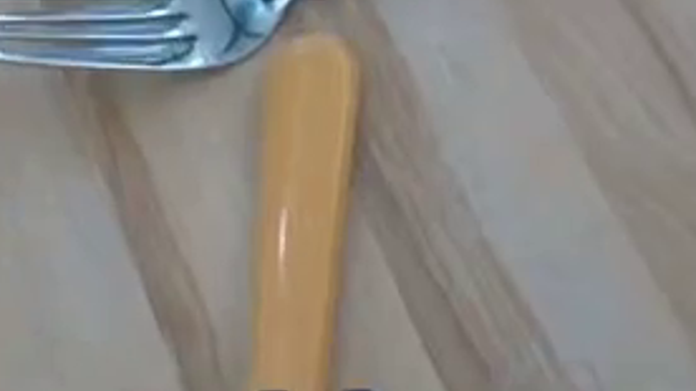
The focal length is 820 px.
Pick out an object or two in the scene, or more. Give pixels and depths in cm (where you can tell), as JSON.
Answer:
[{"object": "red-handled fork", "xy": [180, 16], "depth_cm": 18.3}, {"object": "spoon", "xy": [303, 243]}]

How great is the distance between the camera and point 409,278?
167 millimetres

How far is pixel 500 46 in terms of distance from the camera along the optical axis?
0.613ft

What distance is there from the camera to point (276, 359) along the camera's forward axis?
155 millimetres

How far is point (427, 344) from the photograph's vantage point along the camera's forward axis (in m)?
0.162

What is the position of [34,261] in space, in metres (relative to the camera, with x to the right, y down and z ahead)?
(-0.066, 0.014, 0.165)

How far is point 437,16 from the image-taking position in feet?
0.622

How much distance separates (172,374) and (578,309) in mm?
81

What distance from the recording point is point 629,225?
0.567ft

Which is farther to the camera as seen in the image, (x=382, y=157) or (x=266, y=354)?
(x=382, y=157)

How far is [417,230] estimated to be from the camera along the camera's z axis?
0.171 metres

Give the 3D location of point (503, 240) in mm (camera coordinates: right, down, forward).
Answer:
(31, 10, 171)

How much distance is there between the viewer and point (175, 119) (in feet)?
0.584

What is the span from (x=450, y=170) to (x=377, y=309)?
3.4 centimetres

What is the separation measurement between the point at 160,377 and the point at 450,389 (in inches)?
2.24

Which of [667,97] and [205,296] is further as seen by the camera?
[667,97]

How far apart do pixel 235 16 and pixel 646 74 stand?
0.089 metres
